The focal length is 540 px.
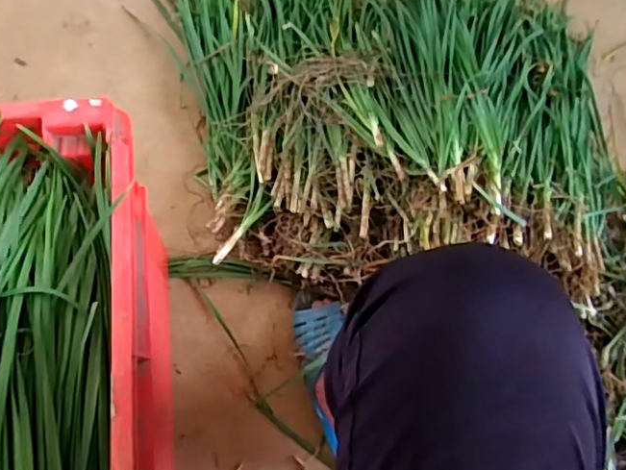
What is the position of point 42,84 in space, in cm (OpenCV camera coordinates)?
(-45.4, -25.4, 89.3)

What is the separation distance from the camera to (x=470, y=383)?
268 millimetres

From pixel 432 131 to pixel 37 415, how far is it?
529 millimetres

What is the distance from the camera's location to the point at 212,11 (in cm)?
90.4

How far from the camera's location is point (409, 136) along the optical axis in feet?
2.38

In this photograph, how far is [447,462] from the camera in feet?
0.88

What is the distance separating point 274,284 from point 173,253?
0.16 m

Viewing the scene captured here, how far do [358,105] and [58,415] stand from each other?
52.3cm

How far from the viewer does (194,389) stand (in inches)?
29.18

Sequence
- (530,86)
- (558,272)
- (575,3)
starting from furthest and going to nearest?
(575,3)
(530,86)
(558,272)

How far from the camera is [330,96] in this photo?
775 millimetres

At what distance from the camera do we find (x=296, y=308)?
77.5cm

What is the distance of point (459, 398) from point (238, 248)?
0.56 meters

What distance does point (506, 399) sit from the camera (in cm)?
26.9

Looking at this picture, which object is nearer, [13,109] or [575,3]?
[13,109]

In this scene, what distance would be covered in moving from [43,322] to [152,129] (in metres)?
0.46

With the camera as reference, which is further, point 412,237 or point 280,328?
point 280,328

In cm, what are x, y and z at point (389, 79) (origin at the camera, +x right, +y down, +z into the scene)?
(11.3, -23.0, 78.7)

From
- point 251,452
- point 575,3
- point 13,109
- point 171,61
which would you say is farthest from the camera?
point 575,3

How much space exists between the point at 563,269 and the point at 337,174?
0.30 m

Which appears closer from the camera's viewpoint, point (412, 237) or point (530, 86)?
point (412, 237)

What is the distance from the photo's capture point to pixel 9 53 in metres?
0.91

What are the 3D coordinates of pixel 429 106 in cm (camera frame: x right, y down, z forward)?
(15.7, -17.4, 72.3)
